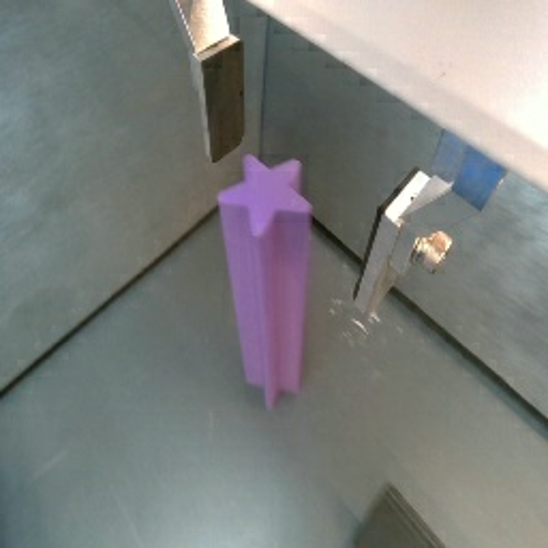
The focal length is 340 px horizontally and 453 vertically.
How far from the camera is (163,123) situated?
331 mm

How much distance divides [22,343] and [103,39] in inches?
8.38

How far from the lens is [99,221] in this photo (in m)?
0.30

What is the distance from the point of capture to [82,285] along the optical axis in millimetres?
300

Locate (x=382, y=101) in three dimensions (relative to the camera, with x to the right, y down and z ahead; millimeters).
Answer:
(106, -121, 308)

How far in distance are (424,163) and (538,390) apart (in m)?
0.16

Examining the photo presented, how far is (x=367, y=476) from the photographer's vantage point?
0.24m

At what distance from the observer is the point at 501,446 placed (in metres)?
0.24

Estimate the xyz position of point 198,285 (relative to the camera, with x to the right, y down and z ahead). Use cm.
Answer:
(-6.7, 0.7, 32.3)

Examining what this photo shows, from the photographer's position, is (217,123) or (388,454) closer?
(217,123)

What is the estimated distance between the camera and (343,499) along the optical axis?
0.758 feet

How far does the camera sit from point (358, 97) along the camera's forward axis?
32.0cm

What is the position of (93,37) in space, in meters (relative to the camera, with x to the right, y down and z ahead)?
(-0.156, -0.161, 0.298)

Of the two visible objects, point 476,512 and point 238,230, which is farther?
point 476,512

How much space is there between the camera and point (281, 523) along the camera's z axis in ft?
0.74

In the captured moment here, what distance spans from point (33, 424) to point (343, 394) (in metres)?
0.25

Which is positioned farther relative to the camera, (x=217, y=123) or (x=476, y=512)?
(x=476, y=512)

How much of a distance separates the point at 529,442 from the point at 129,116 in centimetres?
38.8

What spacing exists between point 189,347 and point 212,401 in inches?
1.74

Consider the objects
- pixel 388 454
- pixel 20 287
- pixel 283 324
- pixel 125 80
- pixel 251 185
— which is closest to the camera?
pixel 251 185

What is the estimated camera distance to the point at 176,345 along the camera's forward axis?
29.3 cm

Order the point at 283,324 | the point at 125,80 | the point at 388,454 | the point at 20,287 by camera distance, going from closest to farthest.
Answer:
the point at 283,324, the point at 388,454, the point at 20,287, the point at 125,80

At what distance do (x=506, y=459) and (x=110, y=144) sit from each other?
37.5 cm
